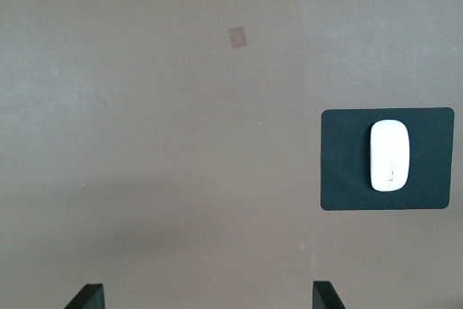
The object referred to as the white mouse near (x=389, y=137) is roughly 0.110 metres long.
